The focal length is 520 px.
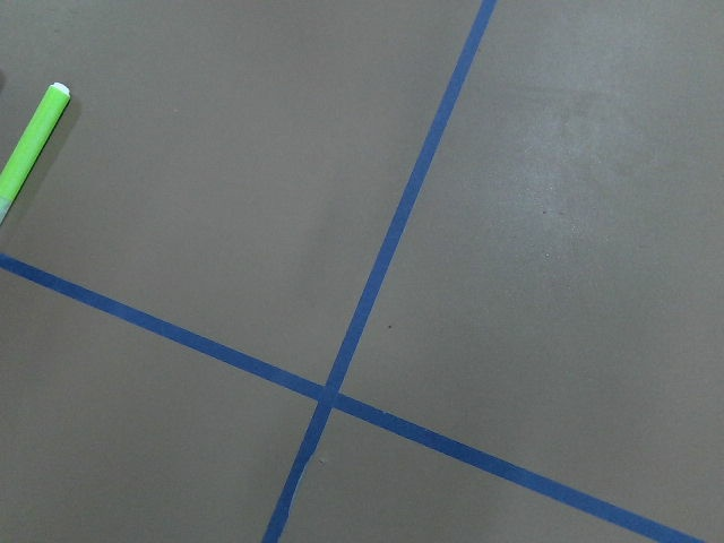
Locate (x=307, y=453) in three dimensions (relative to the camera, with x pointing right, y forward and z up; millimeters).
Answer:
(-35, 336, -118)

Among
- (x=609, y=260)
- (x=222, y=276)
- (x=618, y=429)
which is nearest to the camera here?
(x=618, y=429)

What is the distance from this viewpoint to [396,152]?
37.6cm

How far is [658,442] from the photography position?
0.317 m

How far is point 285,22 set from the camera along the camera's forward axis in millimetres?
410

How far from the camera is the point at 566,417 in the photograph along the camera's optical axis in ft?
1.067

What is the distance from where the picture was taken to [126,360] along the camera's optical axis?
362 millimetres

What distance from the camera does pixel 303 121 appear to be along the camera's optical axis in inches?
15.30

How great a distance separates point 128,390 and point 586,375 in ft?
0.995

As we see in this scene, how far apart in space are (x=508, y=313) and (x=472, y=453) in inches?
3.60

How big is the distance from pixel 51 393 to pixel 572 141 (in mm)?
403

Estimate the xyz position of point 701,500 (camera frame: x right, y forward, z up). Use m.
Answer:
(0.201, 0.307, -0.137)

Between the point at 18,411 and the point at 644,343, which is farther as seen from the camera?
the point at 18,411

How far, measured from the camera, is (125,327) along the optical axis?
0.367 m

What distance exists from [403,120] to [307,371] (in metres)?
0.192

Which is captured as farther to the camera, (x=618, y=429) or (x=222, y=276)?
(x=222, y=276)

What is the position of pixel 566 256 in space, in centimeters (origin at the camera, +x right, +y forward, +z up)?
(13.6, 34.8, 0.9)

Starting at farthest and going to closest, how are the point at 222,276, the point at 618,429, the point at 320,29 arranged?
the point at 320,29
the point at 222,276
the point at 618,429

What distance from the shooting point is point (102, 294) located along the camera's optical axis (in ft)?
1.228

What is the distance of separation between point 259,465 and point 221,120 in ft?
0.821

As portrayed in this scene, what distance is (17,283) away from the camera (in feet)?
1.257

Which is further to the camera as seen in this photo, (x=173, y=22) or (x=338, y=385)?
(x=173, y=22)

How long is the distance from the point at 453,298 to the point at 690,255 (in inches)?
6.16
